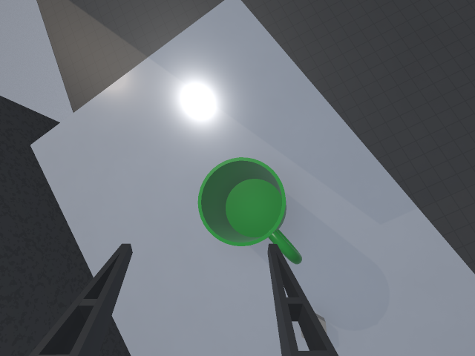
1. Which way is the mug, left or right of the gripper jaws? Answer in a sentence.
With respect to the fingers, the mug is located on the right.
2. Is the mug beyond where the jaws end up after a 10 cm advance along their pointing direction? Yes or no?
yes
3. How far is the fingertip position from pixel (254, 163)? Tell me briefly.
Distance from the fingertips to pixel (254, 163): 13.8 cm.
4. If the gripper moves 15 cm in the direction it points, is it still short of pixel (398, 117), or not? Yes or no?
yes
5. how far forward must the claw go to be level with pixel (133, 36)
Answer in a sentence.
For the fingertips to be even with pixel (133, 36), the arm must advance 37.8 cm.
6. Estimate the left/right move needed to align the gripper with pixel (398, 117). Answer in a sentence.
Centering the tool tip on pixel (398, 117) calls for a sideways translation of 21.1 cm right.
